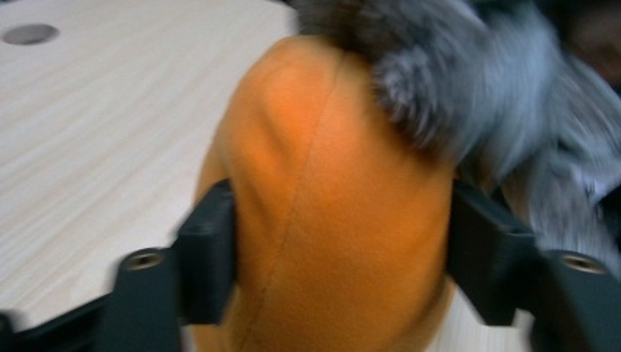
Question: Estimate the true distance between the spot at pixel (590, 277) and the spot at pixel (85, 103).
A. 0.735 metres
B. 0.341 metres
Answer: B

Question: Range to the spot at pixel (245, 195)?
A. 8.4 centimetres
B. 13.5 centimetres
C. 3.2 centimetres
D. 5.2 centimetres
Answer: A

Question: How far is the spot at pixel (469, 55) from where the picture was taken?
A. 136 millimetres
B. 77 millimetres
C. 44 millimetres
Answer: B

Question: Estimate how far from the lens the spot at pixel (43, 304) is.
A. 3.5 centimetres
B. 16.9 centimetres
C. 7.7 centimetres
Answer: B

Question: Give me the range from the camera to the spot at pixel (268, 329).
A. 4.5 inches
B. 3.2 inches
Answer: B

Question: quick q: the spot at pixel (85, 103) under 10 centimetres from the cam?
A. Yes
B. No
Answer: B

